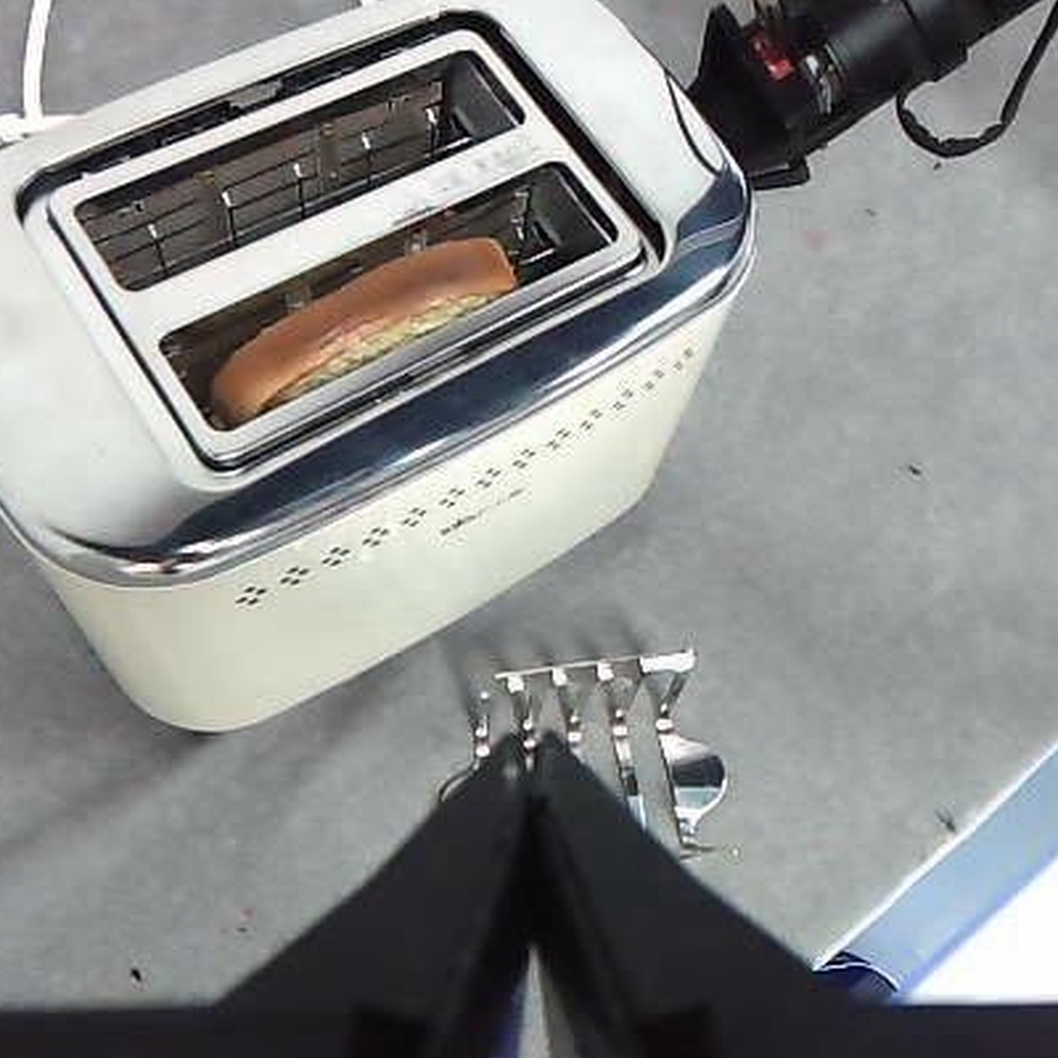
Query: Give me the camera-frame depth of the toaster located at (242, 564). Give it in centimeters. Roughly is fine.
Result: Estimated at 32 cm.
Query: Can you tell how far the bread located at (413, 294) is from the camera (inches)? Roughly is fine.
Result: Roughly 14 in.
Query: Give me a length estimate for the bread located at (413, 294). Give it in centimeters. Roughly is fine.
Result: 10 cm.
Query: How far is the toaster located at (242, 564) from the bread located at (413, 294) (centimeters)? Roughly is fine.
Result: About 9 cm apart.
